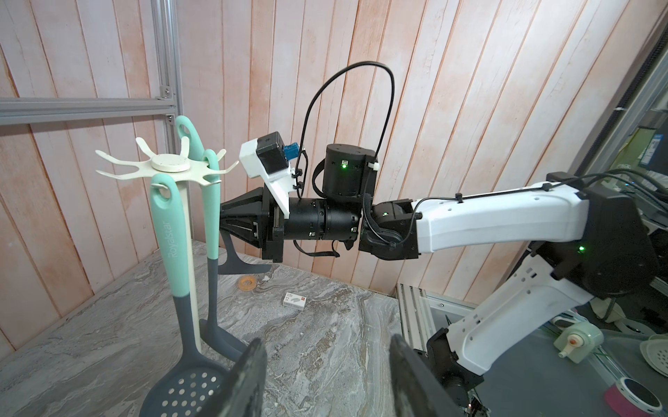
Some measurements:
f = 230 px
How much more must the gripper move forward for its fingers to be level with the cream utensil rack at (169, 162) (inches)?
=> 4.9in.
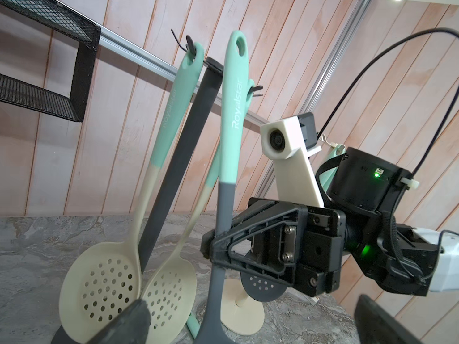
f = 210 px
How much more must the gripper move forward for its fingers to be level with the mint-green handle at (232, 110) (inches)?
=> 3.6in.
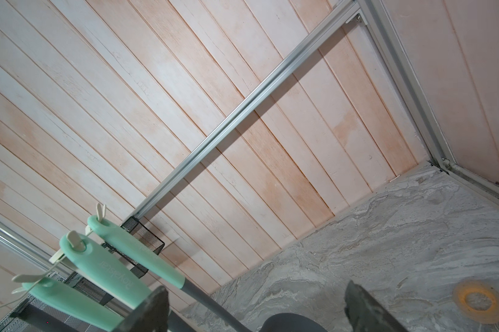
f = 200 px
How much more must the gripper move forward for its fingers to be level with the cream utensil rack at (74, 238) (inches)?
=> 2.6in.
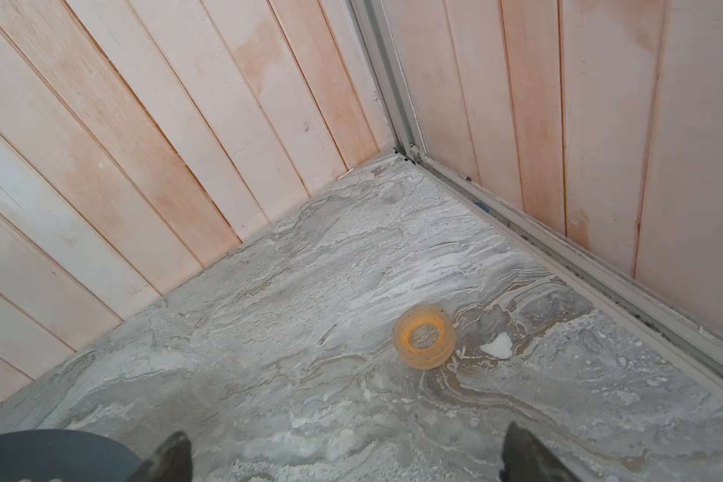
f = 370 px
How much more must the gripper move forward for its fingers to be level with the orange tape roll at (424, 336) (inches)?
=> 6.9in.
